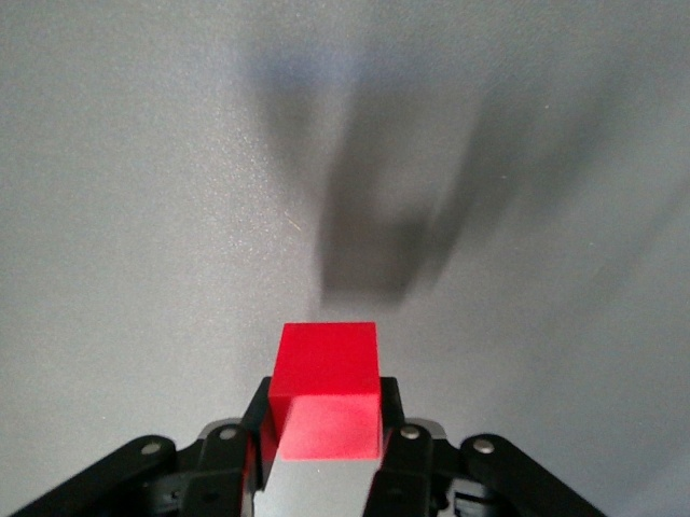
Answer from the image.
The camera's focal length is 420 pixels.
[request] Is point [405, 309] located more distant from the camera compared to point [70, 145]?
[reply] yes
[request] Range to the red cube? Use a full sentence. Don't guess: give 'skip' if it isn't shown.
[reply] The red cube has a depth from the camera of 12.5 cm.
